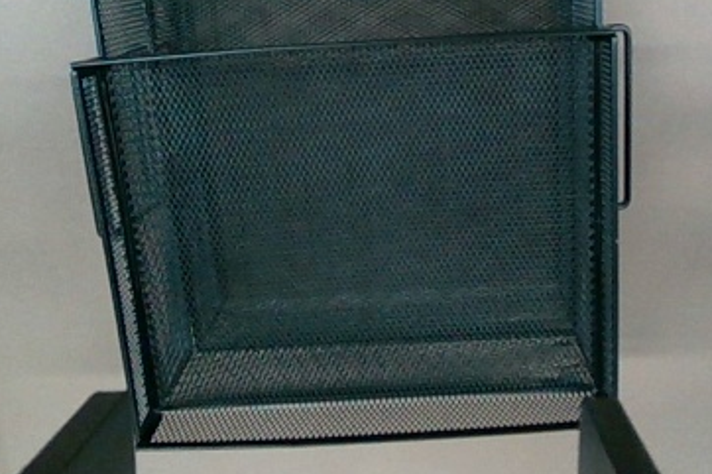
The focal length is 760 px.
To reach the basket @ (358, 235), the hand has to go left.
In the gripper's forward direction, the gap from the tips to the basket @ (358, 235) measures 34.8 cm.
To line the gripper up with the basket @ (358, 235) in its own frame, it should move 2.3 cm left and 4.6 cm down.
